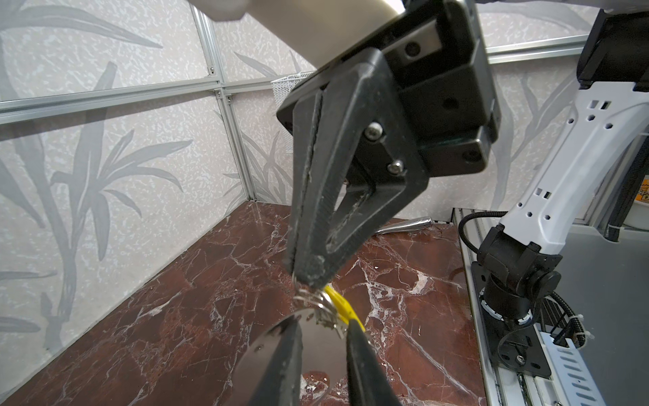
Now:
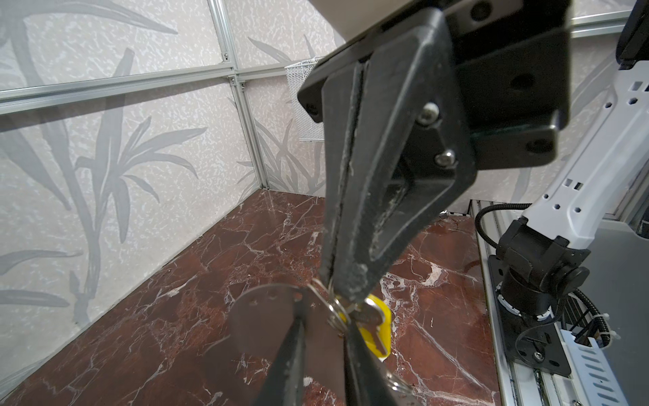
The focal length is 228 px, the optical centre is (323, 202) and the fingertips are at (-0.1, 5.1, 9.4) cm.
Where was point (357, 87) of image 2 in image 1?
[317, 110]
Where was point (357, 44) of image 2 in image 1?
[322, 73]
